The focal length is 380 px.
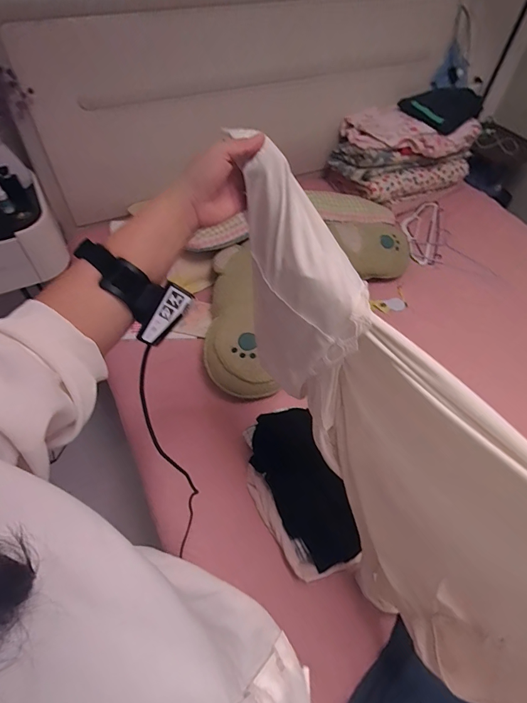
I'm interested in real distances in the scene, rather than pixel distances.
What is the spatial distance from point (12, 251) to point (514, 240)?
1.717 m

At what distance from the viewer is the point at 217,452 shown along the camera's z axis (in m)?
0.924

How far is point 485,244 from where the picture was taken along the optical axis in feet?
4.893

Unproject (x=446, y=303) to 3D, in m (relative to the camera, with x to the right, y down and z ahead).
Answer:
(0.709, -0.186, 1.472)

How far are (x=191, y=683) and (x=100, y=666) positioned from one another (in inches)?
2.09

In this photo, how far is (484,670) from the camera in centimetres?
50.3

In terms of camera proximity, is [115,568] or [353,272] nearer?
[115,568]

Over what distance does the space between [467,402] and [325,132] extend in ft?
5.678

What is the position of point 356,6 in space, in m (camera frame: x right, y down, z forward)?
(0.323, -1.203, 1.325)

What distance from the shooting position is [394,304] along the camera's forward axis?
4.200 feet

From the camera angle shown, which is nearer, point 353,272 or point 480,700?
point 353,272

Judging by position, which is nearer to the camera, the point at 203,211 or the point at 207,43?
the point at 203,211

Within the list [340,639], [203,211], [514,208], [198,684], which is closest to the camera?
[198,684]

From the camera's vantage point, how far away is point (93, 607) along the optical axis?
207mm

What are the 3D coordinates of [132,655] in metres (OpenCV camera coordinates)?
(-0.069, 0.160, 0.199)

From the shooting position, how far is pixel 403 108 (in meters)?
1.453

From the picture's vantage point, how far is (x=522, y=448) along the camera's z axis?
1.172 ft

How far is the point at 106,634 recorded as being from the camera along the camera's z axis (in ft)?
0.654

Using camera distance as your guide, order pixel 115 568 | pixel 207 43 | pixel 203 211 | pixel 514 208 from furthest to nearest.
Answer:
1. pixel 514 208
2. pixel 207 43
3. pixel 203 211
4. pixel 115 568

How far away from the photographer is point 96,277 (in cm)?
36.7

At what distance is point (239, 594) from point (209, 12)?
1368mm

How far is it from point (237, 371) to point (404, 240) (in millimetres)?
881

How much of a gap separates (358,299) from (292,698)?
0.378m
